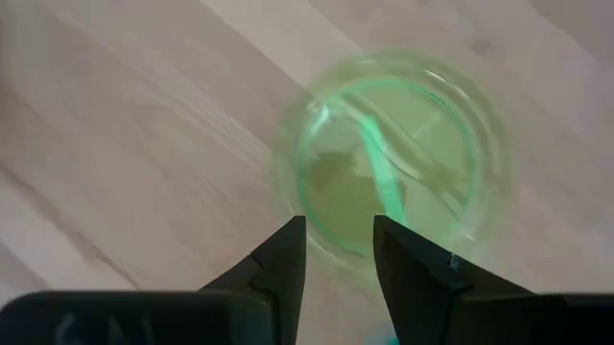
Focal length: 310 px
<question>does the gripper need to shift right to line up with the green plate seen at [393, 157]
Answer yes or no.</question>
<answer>yes</answer>
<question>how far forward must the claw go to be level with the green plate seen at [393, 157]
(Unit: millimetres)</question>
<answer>100 mm</answer>
